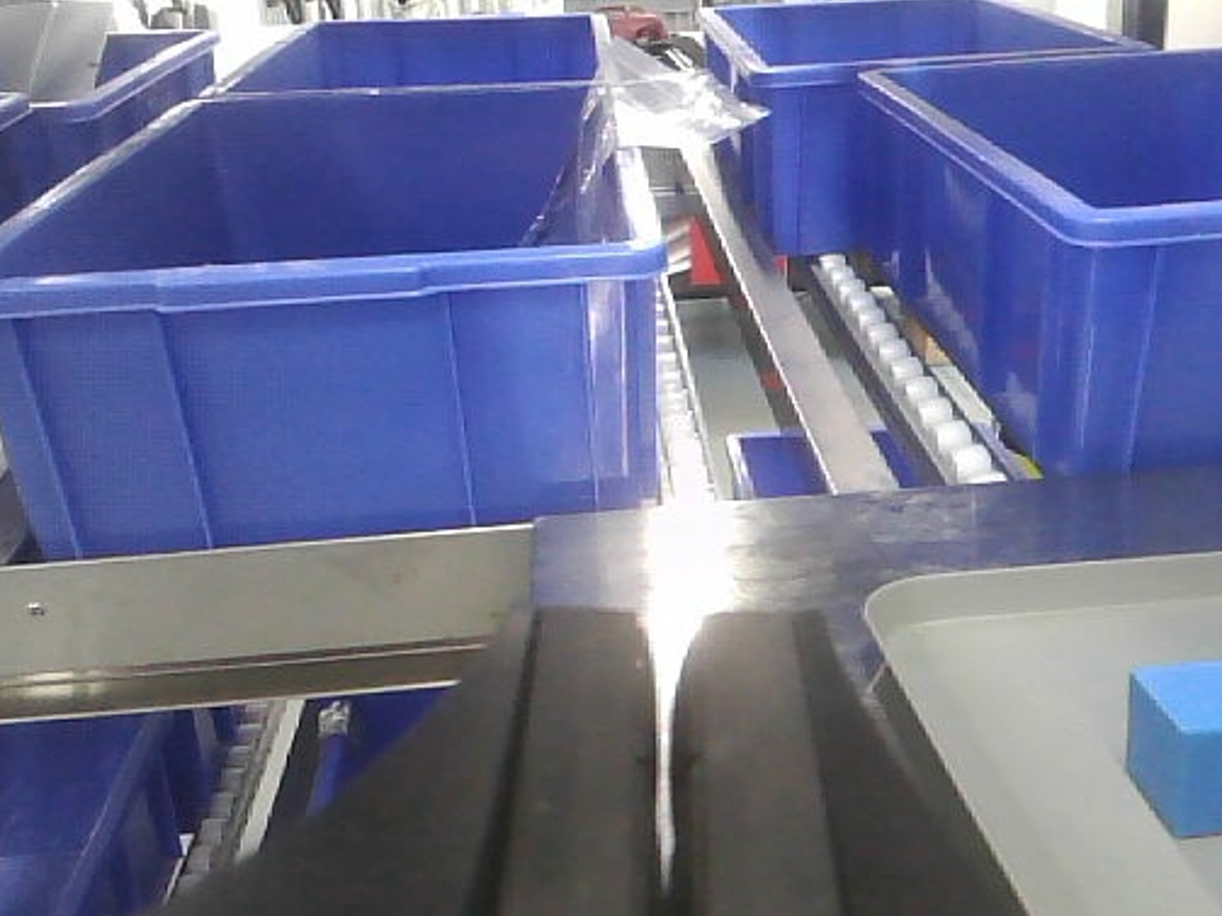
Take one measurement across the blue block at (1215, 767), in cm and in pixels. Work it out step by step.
Real size ≈ 4.2 cm
Opposite edges: (1215, 662), (1215, 832)
Apparent size = 832 - 662 = 170 px
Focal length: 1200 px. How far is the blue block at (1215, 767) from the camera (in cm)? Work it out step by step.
Distance from the camera = focal length · real size / apparent size = 1200 · 4.2 / 170 = 29.6 cm
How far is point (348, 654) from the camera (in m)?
0.67
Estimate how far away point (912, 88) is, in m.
0.94
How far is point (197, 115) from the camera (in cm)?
94.2
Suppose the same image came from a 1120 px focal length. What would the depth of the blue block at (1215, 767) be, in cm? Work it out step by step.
Distance from the camera = focal length · real size / apparent size = 1120 · 4.2 / 170 = 27.7 cm
